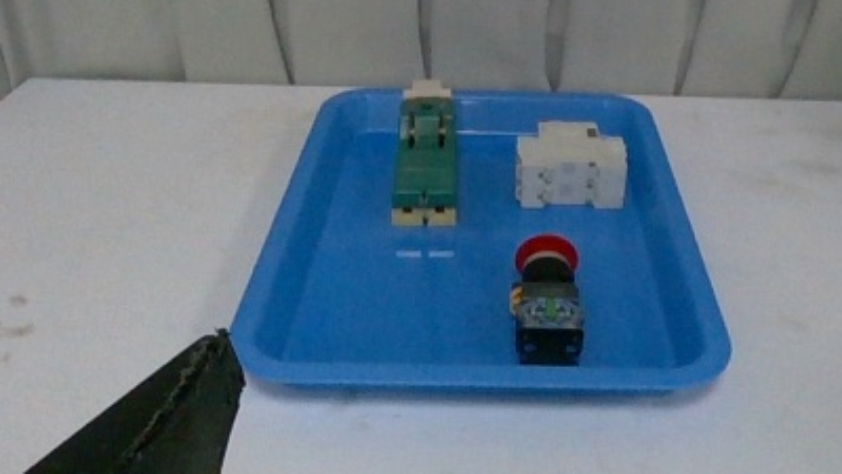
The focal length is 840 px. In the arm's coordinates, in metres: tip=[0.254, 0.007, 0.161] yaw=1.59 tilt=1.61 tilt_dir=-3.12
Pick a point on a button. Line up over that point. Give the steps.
Button: pixel (546, 300)
Going straight down, the gripper lands: below the picture
Gap right in the picture ≈ 0.026 m
Gap up in the picture ≈ 0.285 m
Picture right, in the arm's axes = (cos(yaw), sin(yaw)) = (cos(1.59), sin(1.59)) = (-0.019, 1.000)
Picture up, in the arm's axes = (-sin(yaw), cos(yaw)) = (-1.000, -0.019)
Move = gap right · picture right + gap up · picture up = 0.026 · (-0.019, 1.000) + 0.285 · (-1.000, -0.019) = (-0.285, 0.021) m
Goal = tip + move = (0.254, 0.007) + (-0.285, 0.021) = (-0.031, 0.028) m
Distance to move = √((-0.285)² + 0.021²) = 0.286 m
Already lined up (within 0.02 m)? 0.286 ≥ 0.02, so no
